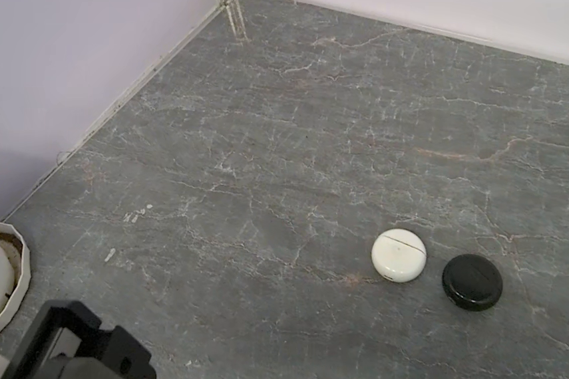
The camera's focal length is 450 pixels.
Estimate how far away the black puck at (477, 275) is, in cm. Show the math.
Physical size ≈ 4.9 cm
Edges: (453, 301), (491, 262)
Size in the image = √((491 - 453)² + (301 - 262)²) = 54 px
Distance from the camera = focal length · physical size / size in the image = 450 · 4.9 / 54 = 40.8 cm
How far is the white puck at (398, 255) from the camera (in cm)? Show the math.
Physical size ≈ 4.9 cm
Edges: (371, 255), (426, 255)
Size in the image = 426 - 371 = 55 px
Distance from the camera = focal length · physical size / size in the image = 450 · 4.9 / 55 = 40.1 cm
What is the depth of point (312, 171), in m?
0.523
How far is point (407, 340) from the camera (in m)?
0.395
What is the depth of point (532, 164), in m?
0.471
